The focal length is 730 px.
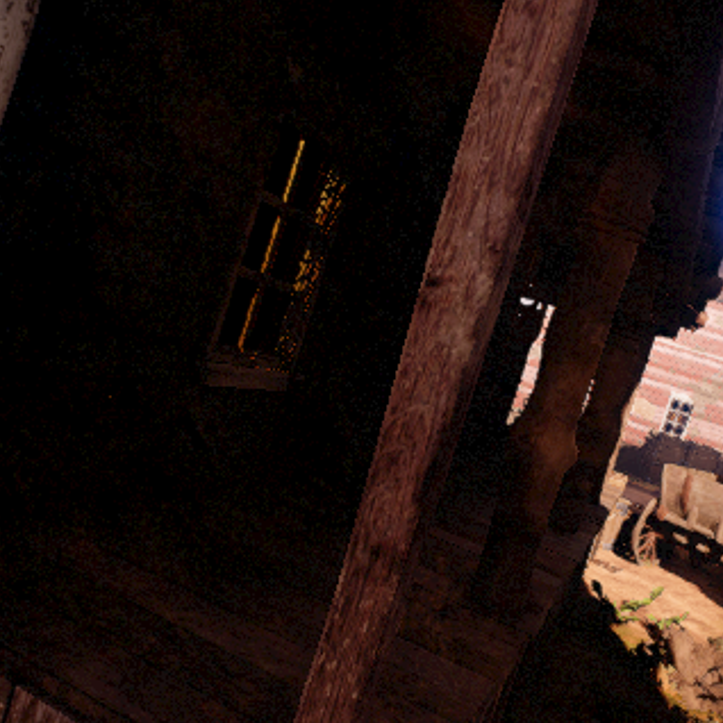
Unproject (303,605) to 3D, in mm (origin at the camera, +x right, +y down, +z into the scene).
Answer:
(-226, 1017, 3041)

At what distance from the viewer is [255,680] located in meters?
2.36

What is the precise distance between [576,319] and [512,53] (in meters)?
2.30

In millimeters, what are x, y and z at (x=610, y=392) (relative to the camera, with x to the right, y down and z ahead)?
(2178, 267, 6141)

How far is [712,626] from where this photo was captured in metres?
8.58

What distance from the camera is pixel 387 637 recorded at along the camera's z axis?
158cm

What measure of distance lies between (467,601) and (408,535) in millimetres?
2394

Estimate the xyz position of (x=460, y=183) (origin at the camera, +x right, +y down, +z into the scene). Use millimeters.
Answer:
(215, -375, 1523)

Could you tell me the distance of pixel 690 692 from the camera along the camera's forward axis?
19.5 ft

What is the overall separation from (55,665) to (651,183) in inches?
129

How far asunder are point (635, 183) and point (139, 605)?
295 cm

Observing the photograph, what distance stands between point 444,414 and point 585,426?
5.07 meters

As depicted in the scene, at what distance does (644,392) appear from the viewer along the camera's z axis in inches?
1036

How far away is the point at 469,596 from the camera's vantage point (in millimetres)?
3761

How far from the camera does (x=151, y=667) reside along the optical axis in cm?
229

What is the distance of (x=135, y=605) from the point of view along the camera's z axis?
2.63 m

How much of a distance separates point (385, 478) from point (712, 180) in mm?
3514

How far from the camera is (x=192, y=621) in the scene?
8.63 ft
